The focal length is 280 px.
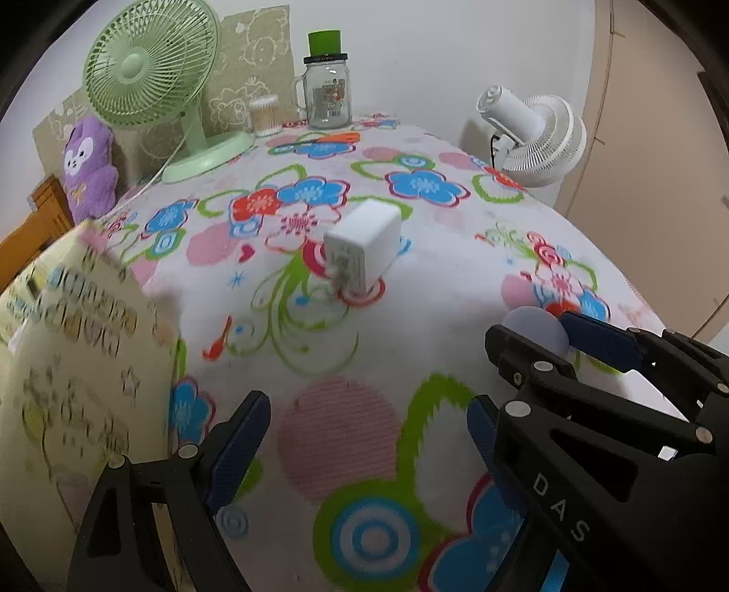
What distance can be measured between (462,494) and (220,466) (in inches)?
3.83

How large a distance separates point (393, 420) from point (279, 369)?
0.063 metres

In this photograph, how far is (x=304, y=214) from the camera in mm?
224

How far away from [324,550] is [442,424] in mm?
79

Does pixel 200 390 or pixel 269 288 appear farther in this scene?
pixel 269 288

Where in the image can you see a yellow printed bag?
[67, 386]

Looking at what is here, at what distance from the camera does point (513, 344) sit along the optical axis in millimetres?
107

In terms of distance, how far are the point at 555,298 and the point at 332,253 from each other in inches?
6.01

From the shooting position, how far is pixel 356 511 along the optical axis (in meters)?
0.098

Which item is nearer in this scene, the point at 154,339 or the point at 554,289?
the point at 154,339

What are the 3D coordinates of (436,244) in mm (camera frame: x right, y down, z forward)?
(51, -54, 195)

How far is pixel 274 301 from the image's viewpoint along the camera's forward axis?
16.7 cm

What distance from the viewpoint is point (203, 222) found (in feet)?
0.758

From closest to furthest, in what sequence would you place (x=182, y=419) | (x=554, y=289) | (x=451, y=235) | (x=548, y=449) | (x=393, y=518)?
(x=548, y=449) < (x=393, y=518) < (x=182, y=419) < (x=554, y=289) < (x=451, y=235)

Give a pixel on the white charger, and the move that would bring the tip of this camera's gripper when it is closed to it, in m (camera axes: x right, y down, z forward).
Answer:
(362, 250), offset (-0.002, -0.069, 0.009)

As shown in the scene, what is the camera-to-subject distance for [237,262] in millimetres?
191

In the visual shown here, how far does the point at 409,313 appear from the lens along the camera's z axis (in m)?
0.159

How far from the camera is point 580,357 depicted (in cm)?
13.6

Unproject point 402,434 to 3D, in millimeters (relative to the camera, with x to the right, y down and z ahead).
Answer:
(16, 53, 118)
